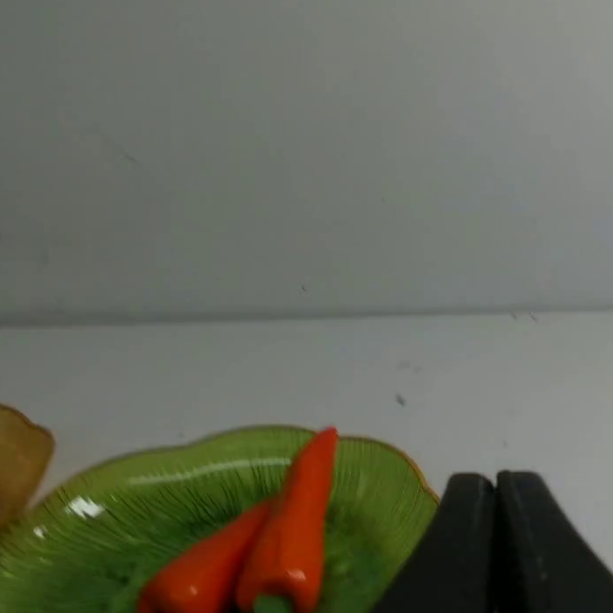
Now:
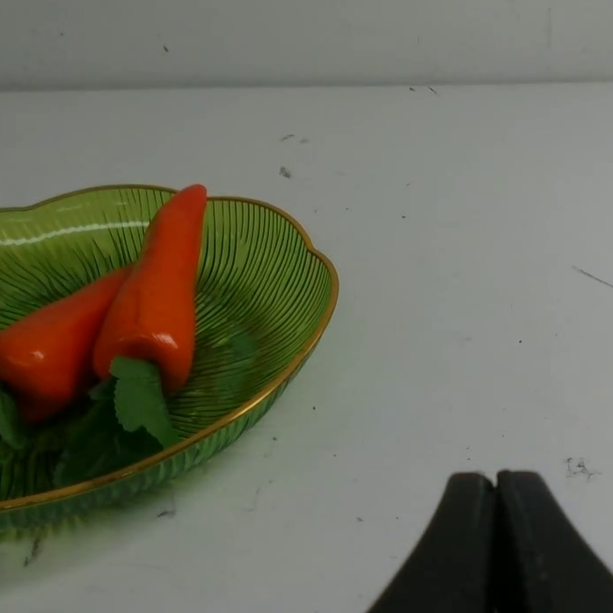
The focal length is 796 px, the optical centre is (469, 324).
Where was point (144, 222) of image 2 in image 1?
[282, 460]
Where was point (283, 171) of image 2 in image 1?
[398, 398]
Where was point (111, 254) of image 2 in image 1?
[250, 483]
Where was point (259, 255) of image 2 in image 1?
[378, 488]
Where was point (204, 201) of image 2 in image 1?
[335, 443]
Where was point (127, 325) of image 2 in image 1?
[268, 566]
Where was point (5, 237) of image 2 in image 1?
[165, 470]
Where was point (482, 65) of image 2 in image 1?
[576, 292]
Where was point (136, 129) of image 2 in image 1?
[271, 356]
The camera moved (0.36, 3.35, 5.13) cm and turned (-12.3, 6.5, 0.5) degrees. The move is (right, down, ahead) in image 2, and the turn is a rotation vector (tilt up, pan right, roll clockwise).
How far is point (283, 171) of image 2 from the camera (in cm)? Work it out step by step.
Match in image 1: (398, 398)
Lens distortion: small
With the camera's turn undone = (398, 398) rotated by (12.3, -6.5, -0.5) degrees = (305, 227)
Parallax in y = 227 − 171 = 56 px
Pixels from centre = 227 − 324 = -97 px
Depth = (focal length × move down − pixels from centre × move ahead) / parallax = (796 × 3.35 − (-97) × 5.13) / 56 = (2666.6 − (-497.61)) / 56 = 3164.21 / 56 = 56.5 cm
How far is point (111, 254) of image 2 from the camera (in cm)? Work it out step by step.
Match in image 1: (250, 483)
Lens distortion: small
With the camera's turn undone = (250, 483) rotated by (12.3, -6.5, -0.5) degrees = (155, 315)
Parallax in y = 315 − 254 = 61 px
Pixels from centre = 315 − 324 = -9 px
Depth = (focal length × move down − pixels from centre × move ahead) / parallax = (796 × 3.35 − (-9) × 5.13) / 61 = (2666.6 − (-46.17)) / 61 = 2712.77 / 61 = 44.5 cm
